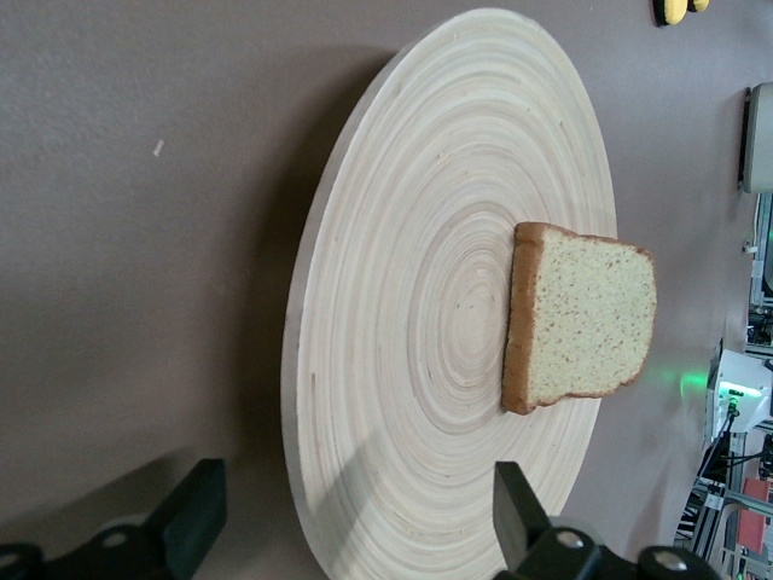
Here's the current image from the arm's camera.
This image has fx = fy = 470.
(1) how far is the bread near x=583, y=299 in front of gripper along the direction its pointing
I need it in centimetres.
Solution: 14.1
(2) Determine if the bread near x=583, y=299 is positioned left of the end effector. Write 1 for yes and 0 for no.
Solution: 0
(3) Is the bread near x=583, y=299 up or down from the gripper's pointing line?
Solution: up
